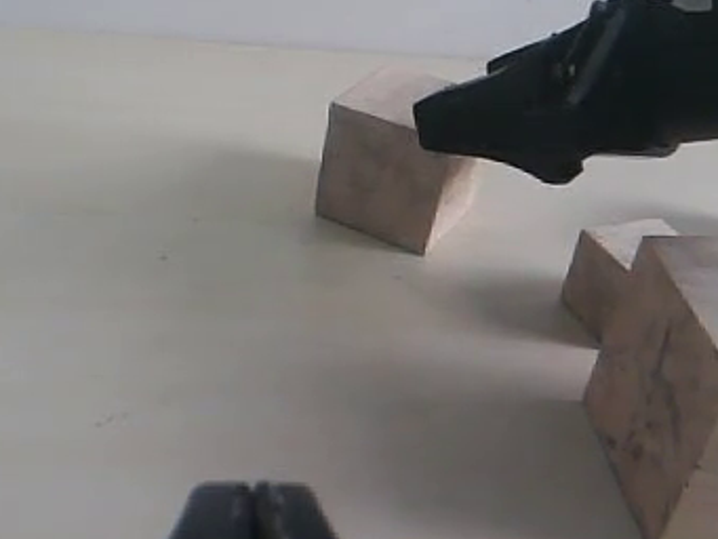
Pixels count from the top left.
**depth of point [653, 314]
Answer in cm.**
34.8 cm

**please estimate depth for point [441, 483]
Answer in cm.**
36.3 cm

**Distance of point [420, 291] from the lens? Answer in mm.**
459 mm

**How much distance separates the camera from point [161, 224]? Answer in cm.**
48.2 cm

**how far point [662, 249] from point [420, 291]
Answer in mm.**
132 mm

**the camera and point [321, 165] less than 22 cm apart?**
Nope

